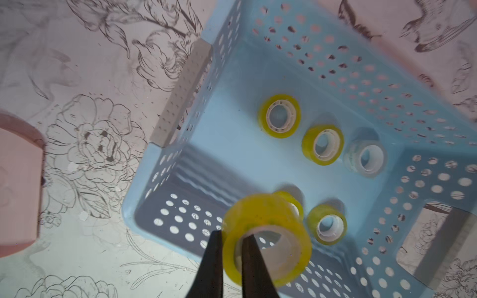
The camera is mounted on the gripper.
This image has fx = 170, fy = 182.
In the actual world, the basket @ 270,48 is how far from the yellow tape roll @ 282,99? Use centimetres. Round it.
6
